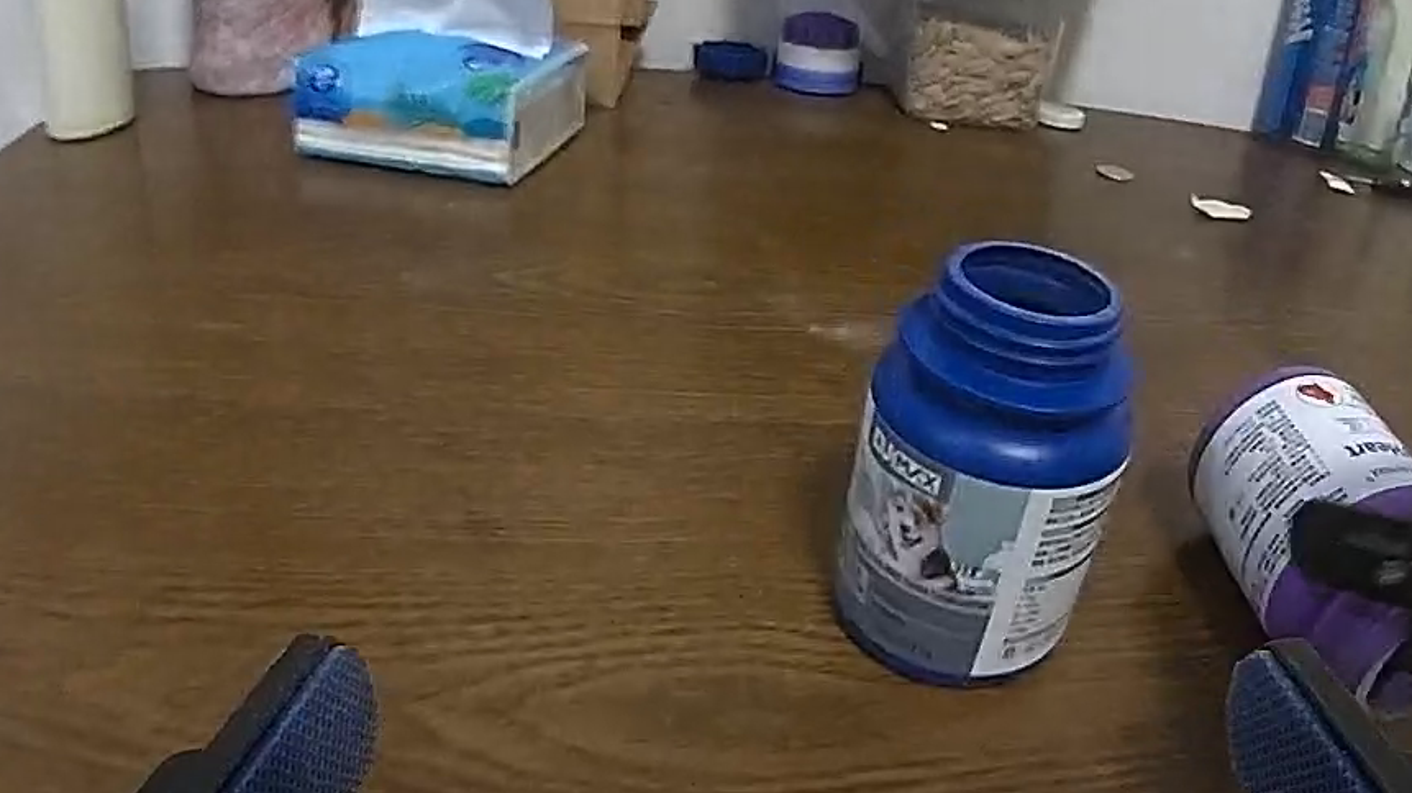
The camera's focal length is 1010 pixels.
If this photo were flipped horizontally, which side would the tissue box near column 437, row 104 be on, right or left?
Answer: right
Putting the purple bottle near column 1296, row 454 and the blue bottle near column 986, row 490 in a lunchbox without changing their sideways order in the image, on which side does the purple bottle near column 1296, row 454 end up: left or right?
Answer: right
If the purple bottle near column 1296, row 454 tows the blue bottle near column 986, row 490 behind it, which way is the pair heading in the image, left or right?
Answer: right
